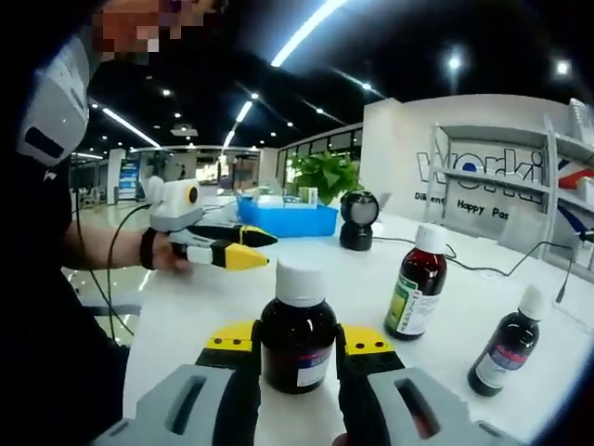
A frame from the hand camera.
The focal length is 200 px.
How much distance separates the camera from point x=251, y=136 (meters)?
5.785 meters
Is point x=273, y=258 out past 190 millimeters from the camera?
Yep
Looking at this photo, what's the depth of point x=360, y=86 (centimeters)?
259.0 centimeters
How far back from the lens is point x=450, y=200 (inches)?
81.1 inches
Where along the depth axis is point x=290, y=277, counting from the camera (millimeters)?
93 millimeters
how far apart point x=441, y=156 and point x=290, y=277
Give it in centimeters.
282.4 centimeters
